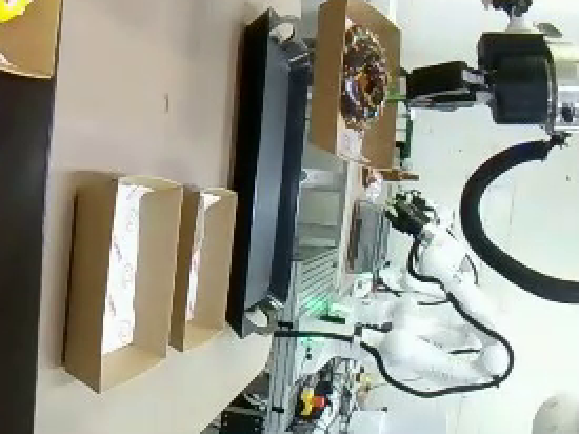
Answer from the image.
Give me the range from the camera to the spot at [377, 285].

about 119.6in

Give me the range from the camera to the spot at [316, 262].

about 108.2in

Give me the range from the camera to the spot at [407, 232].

about 114.4in

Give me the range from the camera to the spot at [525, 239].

about 185.7in

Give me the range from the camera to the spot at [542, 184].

about 185.3in

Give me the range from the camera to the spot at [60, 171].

about 18.0in

